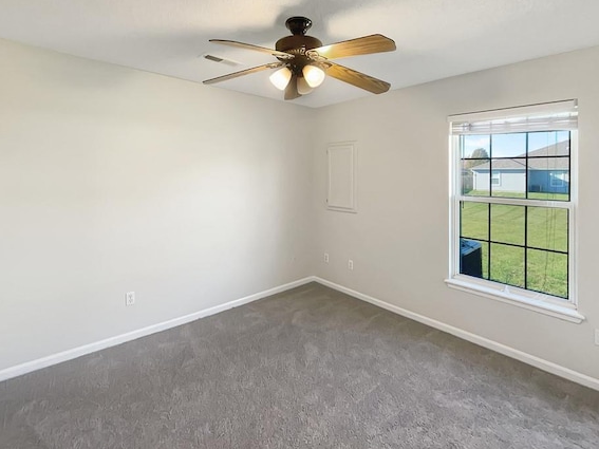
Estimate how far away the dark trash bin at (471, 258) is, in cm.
310.4
